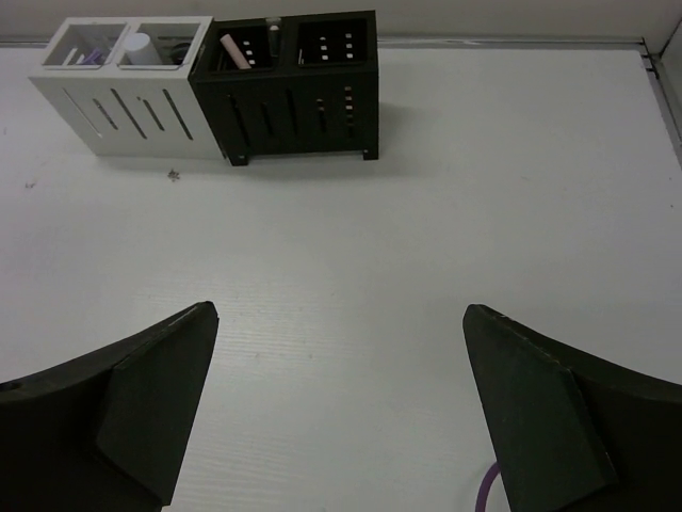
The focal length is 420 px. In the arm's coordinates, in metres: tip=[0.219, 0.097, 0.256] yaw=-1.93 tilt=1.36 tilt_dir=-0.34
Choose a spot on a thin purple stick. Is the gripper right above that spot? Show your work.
Thin purple stick: pixel (488, 477)
Going straight down, the gripper lands at: (363, 418)
Offset right in the picture ~ 0.102 m
Offset up in the picture ~ -0.048 m
Picture right, in the arm's axes = (cos(yaw), sin(yaw)) = (cos(-1.93), sin(-1.93)) = (-0.352, -0.936)
Picture up, in the arm's axes = (-sin(yaw), cos(yaw)) = (0.936, -0.352)
Move = offset right * picture right + offset up * picture up = 0.102 * (-0.352, -0.936) + (-0.048) * (0.936, -0.352) = (-0.081, -0.079) m
Goal = tip + move = (0.219, 0.097) + (-0.081, -0.079) = (0.138, 0.018) m
Distance to move = sqrt((-0.081)**2 + (-0.079)**2) = 0.113 m
Lined up (within 0.02 m)? 0.113 >= 0.02, so no
